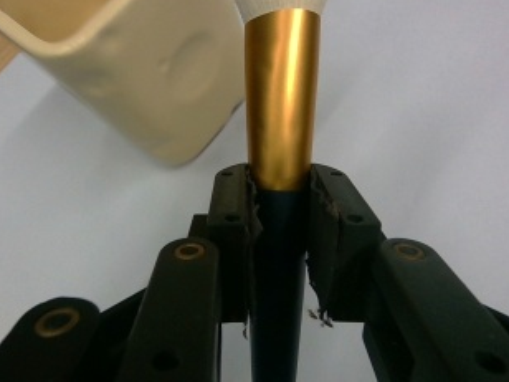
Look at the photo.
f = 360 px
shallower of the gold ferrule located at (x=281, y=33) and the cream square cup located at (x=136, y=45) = gold ferrule
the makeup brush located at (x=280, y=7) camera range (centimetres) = 8.0
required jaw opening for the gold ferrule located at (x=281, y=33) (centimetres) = 1.6
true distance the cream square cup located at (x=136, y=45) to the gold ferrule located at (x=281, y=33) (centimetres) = 7.0
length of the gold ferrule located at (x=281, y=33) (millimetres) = 41
